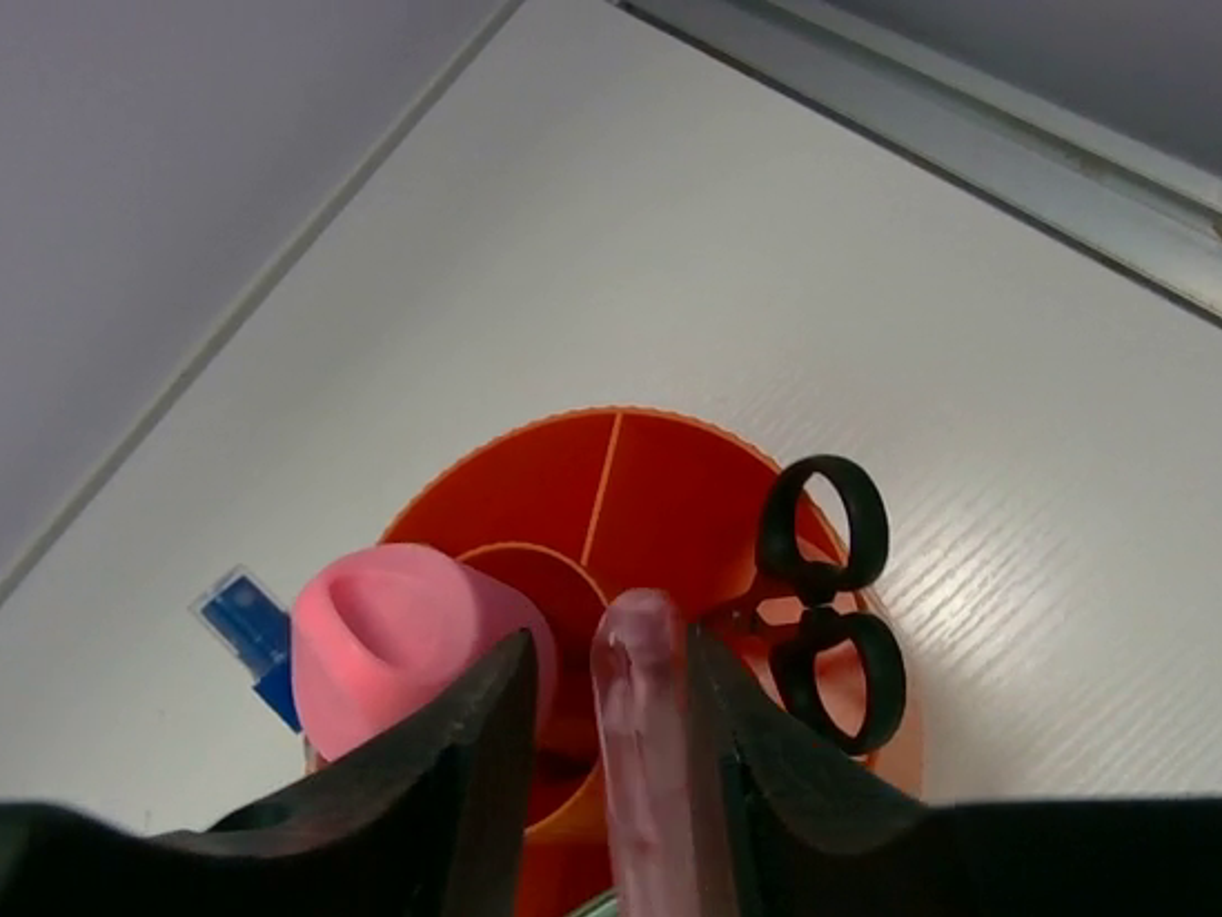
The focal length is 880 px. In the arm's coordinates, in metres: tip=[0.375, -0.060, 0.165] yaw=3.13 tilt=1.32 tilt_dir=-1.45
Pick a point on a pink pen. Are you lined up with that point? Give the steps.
Pink pen: at (637, 657)
Spot straight below the gripper: (608, 654)
Gap right in the image ≈ 0.006 m
Gap up in the image ≈ -0.001 m
Image right, in the arm's axes = (cos(yaw), sin(yaw)) = (cos(3.13), sin(3.13)) = (-1.000, 0.012)
Image up, in the arm's axes = (-sin(yaw), cos(yaw)) = (-0.012, -1.000)
Move = gap right * image right + gap up * image up = 0.006 * (-1.000, 0.012) + (-0.001) * (-0.012, -1.000) = (-0.006, 0.001) m
Goal = tip + move = (0.375, -0.060) + (-0.006, 0.001) = (0.369, -0.059) m
Length of the move = sqrt((-0.006)^2 + 0.001^2) = 0.006 m
Lined up (within 0.02 m)? 0.006 < 0.02, so yes
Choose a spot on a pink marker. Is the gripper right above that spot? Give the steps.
Pink marker: at (395, 622)
Spot straight below the gripper: (608, 654)
Gap right in the image ≈ -0.029 m
Gap up in the image ≈ 0.005 m
Image right, in the arm's axes = (cos(yaw), sin(yaw)) = (cos(3.13), sin(3.13)) = (-1.000, 0.012)
Image up, in the arm's axes = (-sin(yaw), cos(yaw)) = (-0.012, -1.000)
Move = gap right * image right + gap up * image up = -0.029 * (-1.000, 0.012) + 0.005 * (-0.012, -1.000) = (0.029, -0.005) m
Goal = tip + move = (0.375, -0.060) + (0.029, -0.005) = (0.404, -0.065) m
Length of the move = sqrt(0.029^2 + (-0.005)^2) = 0.029 m
Lined up (within 0.02 m)? 0.029 >= 0.02, so no
